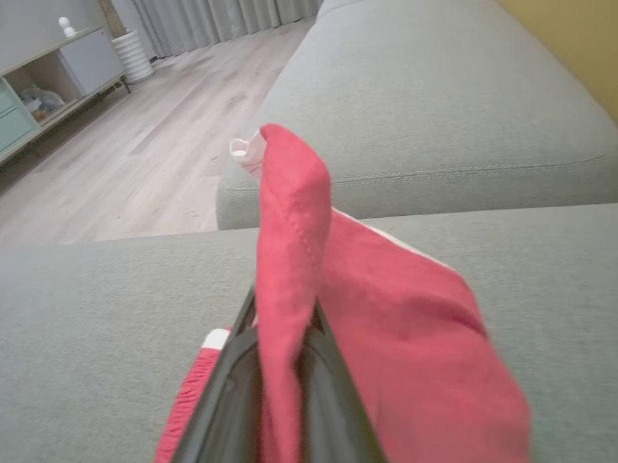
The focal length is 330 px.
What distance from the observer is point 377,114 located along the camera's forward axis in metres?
0.51

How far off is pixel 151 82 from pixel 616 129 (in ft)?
10.01

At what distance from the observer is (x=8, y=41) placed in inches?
79.53

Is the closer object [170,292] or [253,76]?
[170,292]

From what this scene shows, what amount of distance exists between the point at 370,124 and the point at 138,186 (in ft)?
3.82

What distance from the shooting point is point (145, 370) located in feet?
0.74

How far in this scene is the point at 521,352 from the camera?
0.639 feet

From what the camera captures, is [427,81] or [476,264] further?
[427,81]

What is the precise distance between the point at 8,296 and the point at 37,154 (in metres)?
2.29

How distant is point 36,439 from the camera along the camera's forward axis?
7.78 inches

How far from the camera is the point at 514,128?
0.43m

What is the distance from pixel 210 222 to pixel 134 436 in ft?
2.89

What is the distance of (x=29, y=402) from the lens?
222 millimetres

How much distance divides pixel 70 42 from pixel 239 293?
2.71 m

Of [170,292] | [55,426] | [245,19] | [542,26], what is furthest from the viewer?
[245,19]

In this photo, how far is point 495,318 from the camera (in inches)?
8.44

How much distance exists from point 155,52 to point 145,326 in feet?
12.96

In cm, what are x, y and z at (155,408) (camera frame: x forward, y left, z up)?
(20.2, 10.3, -11.8)

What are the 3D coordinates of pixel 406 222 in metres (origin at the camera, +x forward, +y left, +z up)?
(0.318, -0.090, 0.008)

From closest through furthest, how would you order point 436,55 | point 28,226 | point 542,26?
point 436,55 → point 542,26 → point 28,226

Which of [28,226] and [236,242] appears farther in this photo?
[28,226]

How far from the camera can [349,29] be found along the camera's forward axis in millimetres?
912

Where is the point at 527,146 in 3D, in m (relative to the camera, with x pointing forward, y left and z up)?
(0.415, -0.256, 0.099)
